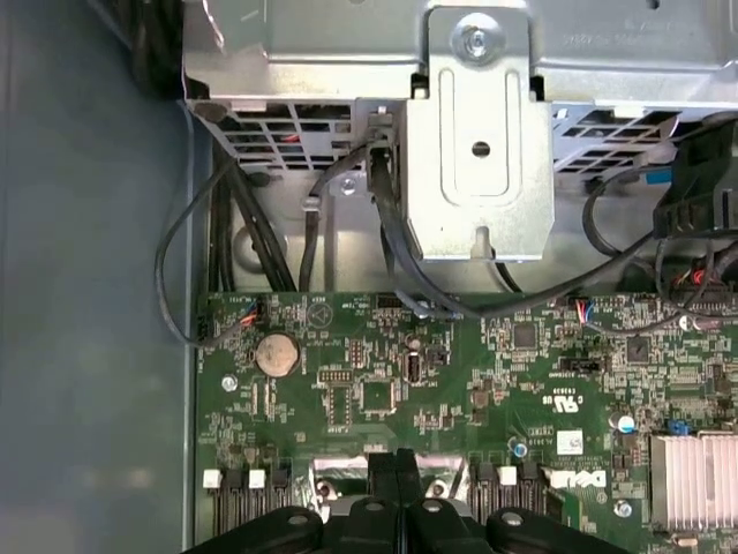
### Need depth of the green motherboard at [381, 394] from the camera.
Approx. 22.5 centimetres.

